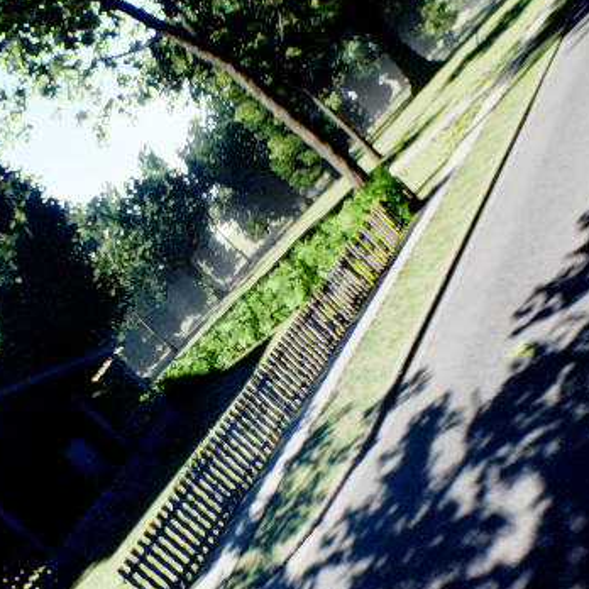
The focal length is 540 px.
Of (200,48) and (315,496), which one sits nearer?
(315,496)

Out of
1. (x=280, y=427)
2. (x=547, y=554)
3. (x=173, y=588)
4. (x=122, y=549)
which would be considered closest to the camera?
(x=547, y=554)

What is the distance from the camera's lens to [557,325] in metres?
7.04

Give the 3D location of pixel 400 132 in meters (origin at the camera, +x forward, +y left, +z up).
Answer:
(51.90, -8.88, 13.92)

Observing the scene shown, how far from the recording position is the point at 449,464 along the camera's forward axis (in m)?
6.34

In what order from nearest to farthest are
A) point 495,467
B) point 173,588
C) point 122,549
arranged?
point 495,467, point 173,588, point 122,549

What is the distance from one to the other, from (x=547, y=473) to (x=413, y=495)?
167 centimetres

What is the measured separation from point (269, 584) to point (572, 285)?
5.60 meters

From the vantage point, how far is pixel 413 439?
7425 mm

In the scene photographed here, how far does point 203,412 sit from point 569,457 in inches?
716

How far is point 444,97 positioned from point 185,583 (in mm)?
41033

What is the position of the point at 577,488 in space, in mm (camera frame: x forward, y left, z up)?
(4746, -2334, -1654)

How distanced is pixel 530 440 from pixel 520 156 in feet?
33.9

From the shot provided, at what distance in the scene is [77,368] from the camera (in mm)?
21013

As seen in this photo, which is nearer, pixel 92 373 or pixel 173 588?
pixel 173 588

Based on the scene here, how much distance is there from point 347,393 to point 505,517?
5421 mm

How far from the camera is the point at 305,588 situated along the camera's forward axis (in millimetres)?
6420

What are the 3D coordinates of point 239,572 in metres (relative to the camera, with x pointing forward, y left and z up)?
(7.87, 0.86, -4.31)

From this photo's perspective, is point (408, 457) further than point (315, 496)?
No

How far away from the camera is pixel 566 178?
10.8 metres

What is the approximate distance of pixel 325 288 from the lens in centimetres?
1469

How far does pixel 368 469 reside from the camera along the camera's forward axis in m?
7.65

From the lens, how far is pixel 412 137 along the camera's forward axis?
1556 inches
